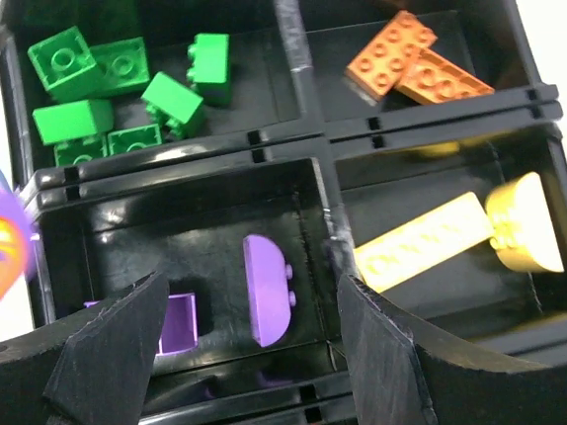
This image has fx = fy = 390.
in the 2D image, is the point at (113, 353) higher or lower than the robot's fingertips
Lower
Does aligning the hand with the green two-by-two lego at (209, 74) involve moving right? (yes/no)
No
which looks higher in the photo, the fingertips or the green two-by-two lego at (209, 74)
The green two-by-two lego at (209, 74)
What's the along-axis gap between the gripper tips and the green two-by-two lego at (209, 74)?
Approx. 5.7 in
